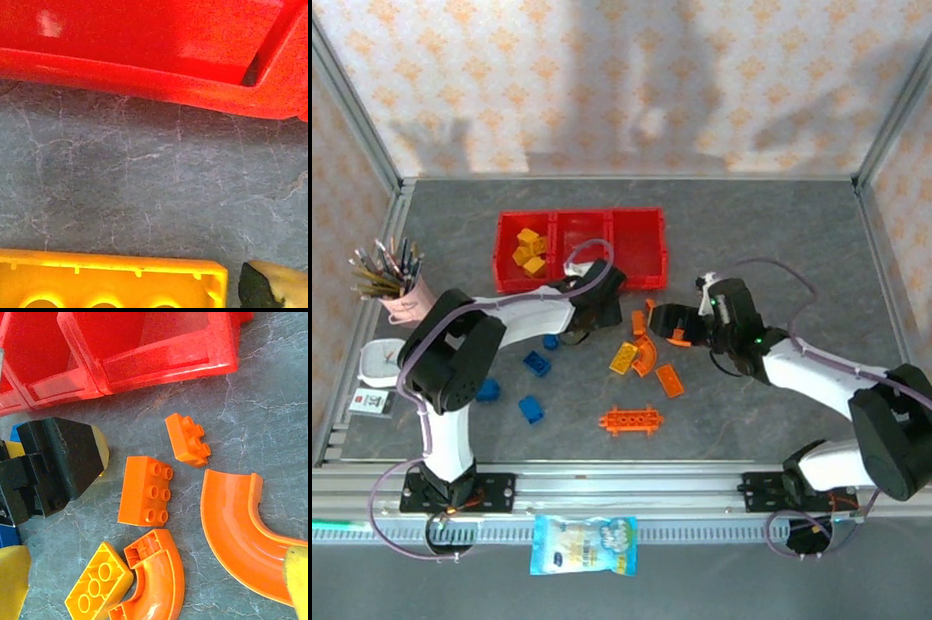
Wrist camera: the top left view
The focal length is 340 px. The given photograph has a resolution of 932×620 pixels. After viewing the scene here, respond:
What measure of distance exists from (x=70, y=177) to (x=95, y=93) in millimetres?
26

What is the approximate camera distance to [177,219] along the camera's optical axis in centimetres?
10.6

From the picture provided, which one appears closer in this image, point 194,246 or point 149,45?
point 149,45

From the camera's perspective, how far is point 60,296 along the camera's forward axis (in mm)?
86

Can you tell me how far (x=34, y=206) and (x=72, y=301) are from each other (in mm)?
28

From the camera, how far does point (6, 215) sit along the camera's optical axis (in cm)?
9.4

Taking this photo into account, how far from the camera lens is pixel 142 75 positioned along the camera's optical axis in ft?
0.231

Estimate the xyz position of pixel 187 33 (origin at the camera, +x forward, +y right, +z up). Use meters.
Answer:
(0.067, 0.006, 0.023)

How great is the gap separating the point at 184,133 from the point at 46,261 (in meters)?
0.055

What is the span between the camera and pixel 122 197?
0.102 meters

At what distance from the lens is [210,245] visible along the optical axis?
0.108 metres

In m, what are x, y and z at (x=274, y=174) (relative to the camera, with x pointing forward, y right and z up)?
(0.114, 0.037, -0.006)

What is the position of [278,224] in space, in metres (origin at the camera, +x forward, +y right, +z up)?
(0.113, 0.039, -0.022)

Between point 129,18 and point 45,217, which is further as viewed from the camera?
point 45,217

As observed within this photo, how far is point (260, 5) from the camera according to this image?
6.4 cm

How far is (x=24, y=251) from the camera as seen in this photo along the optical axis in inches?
3.50

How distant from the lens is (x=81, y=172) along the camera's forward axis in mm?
100

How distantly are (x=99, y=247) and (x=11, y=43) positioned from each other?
2.44 inches

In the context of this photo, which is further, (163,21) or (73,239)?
(73,239)

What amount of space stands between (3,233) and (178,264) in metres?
0.050

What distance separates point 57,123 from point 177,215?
0.045 meters
